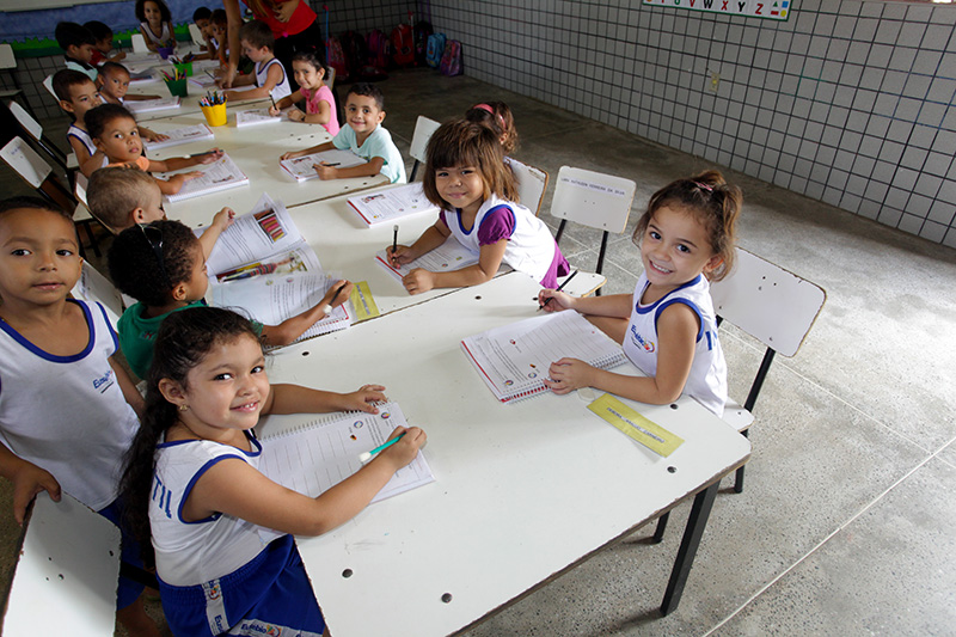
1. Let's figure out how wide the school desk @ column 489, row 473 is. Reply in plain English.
Best guess: 79.9 centimeters.
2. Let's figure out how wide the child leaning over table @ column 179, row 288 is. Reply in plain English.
Best guess: 31.2 centimeters.
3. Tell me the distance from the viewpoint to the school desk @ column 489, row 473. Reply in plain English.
About 111.5 centimeters.
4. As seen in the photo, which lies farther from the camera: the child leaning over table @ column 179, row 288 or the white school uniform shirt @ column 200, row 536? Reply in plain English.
The child leaning over table, by depth.
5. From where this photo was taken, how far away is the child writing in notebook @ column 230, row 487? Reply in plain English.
Approximately 99.2 centimeters.
